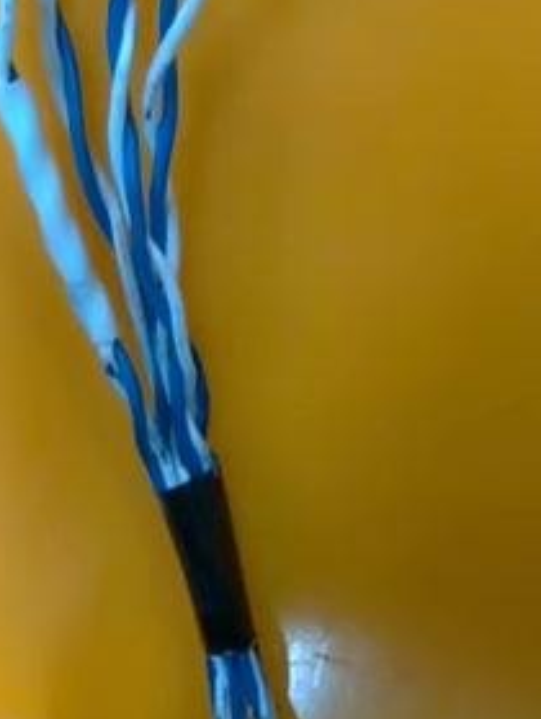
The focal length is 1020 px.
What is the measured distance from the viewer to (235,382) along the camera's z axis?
88 millimetres

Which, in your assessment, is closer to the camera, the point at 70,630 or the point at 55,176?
the point at 55,176

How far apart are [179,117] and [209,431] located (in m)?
0.027

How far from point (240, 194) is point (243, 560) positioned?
3.5cm

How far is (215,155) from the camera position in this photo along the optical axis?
81 millimetres

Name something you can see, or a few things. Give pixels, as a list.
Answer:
- black band (207,563)

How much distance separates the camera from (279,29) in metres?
0.076

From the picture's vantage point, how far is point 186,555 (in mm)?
90

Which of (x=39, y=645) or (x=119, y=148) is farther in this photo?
(x=39, y=645)

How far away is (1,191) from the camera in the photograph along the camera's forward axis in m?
0.086

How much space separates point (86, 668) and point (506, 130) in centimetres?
6.8

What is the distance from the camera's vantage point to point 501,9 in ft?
0.235

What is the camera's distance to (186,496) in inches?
3.45

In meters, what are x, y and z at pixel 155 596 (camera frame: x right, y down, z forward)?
(-0.011, 0.023, 0.100)

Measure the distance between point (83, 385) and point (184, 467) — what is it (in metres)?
0.012

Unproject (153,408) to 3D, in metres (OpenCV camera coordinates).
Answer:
(-0.010, 0.004, 0.088)

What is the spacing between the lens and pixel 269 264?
3.28 inches
